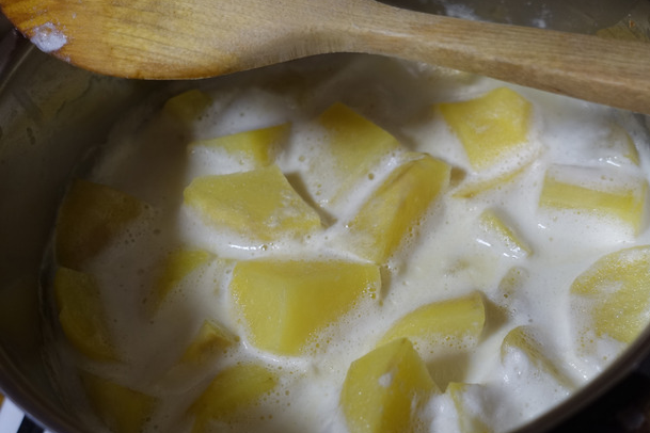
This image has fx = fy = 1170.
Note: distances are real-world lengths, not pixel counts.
The point at <526, 101> and the point at <158, 359> sit about 12.6 cm from each other.
Of the pair the point at <526, 101> and the point at <479, 322>, the one farther out is the point at <526, 101>.
The camera's distance to the yellow potato piece at <298, 299> comes out to 29.3 cm.
